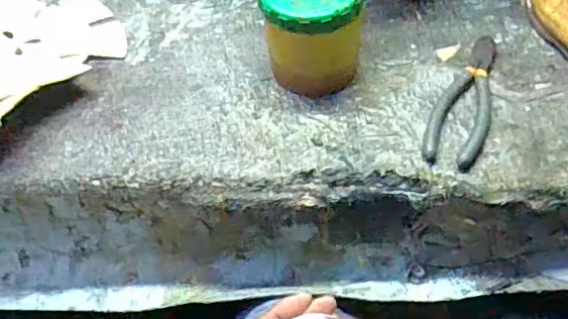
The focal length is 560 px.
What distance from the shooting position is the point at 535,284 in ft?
1.672

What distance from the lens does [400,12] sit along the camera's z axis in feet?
2.020

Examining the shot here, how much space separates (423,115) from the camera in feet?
1.702

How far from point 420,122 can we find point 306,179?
0.122 metres

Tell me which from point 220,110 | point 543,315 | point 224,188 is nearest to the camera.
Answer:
point 224,188

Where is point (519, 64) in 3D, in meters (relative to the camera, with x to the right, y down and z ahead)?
(0.238, -0.096, 0.558)

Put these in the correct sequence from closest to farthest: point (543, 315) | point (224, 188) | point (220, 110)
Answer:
point (224, 188) < point (220, 110) < point (543, 315)

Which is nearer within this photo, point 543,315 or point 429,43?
point 429,43

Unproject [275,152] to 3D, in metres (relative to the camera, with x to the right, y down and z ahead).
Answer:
(-0.007, -0.006, 0.497)

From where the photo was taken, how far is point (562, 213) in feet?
1.588

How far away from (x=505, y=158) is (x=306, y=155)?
0.175m

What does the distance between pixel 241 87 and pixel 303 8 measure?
0.361 ft

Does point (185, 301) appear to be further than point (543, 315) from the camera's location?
No

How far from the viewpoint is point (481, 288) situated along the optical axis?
1.696 ft

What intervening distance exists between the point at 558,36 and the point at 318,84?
253 millimetres

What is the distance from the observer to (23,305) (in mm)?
558

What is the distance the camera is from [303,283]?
1.807ft

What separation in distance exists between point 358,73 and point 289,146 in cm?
11.6

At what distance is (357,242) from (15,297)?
1.106ft

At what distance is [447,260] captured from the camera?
52.1cm

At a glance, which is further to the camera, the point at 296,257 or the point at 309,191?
the point at 296,257

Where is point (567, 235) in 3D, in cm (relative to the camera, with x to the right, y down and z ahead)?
(25.4, 6.8, 49.7)

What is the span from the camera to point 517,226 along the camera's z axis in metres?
0.494
